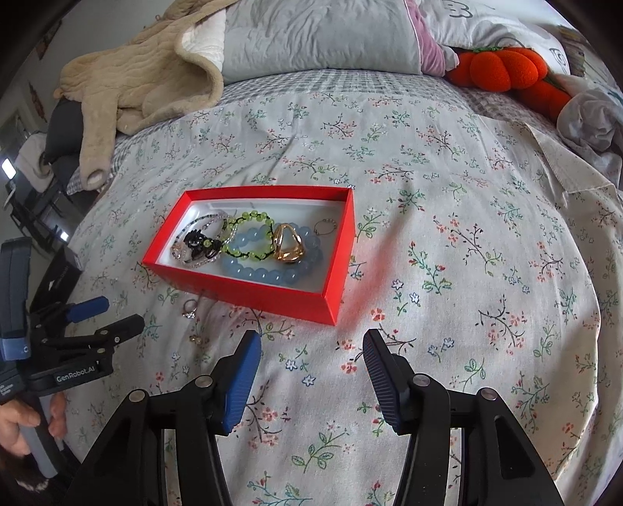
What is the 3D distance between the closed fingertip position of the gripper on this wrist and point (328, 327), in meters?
0.055

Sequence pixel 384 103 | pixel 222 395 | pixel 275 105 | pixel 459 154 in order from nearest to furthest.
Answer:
pixel 222 395 < pixel 459 154 < pixel 384 103 < pixel 275 105

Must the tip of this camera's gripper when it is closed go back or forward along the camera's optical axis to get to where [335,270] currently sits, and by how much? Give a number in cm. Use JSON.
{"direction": "forward", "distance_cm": 2.5}

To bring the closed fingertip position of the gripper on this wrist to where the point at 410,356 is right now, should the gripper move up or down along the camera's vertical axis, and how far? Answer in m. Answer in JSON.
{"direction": "down", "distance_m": 0.026}

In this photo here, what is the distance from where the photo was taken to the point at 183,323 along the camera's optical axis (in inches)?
8.40

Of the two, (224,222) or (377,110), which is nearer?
(224,222)

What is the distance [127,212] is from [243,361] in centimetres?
41.2

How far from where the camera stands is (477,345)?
154 mm

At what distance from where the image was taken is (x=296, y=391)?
164 mm

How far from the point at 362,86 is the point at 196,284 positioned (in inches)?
18.37

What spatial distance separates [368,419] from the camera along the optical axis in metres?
0.145

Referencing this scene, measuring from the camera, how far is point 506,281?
0.566 feet

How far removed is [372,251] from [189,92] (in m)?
0.749

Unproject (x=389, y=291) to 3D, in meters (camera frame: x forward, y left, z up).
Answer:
(0.186, -0.062, -0.014)

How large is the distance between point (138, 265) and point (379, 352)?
0.301 metres

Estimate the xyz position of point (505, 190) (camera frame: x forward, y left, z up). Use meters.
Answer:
(0.225, -0.253, 0.109)

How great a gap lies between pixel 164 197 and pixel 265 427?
0.357 meters

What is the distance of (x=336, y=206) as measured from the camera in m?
0.186

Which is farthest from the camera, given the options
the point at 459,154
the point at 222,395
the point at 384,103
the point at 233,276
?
the point at 384,103

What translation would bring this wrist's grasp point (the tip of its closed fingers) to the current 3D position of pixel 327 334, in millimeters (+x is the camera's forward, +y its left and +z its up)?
(50, -10, -9)

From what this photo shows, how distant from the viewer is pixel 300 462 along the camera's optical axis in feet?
0.431

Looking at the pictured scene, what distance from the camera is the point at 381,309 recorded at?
18.1 cm

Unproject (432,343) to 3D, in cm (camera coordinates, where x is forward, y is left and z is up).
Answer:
(16.6, -9.3, -5.4)

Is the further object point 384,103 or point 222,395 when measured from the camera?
point 384,103

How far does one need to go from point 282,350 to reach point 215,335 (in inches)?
2.41

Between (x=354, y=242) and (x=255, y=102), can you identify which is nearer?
(x=354, y=242)

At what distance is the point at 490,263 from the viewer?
0.609 ft
